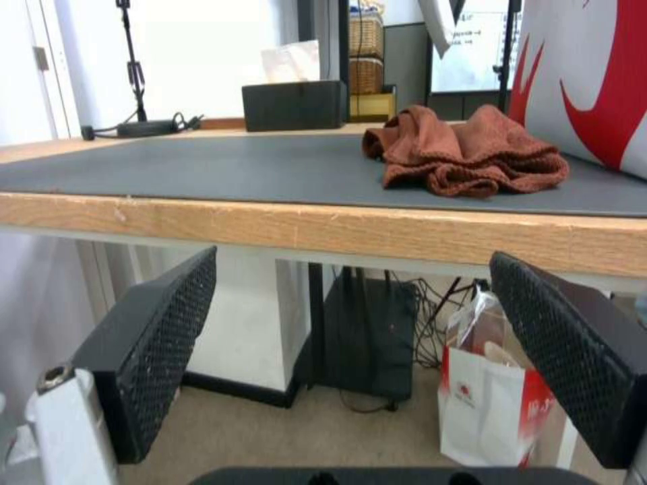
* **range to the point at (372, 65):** 228.1 cm
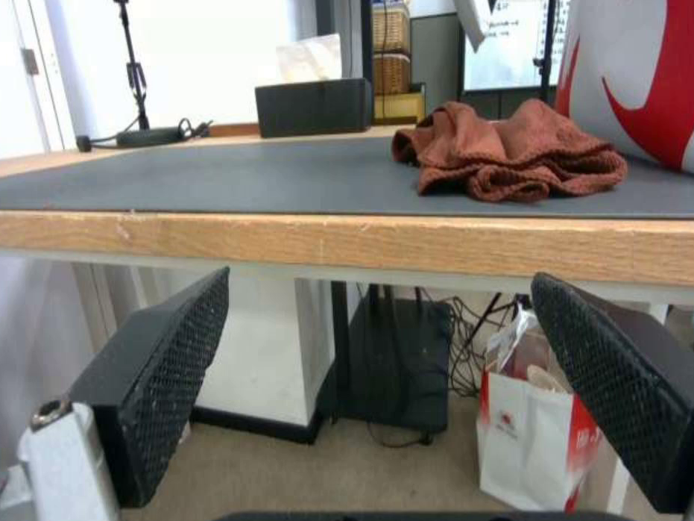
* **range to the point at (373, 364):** 134.6 cm
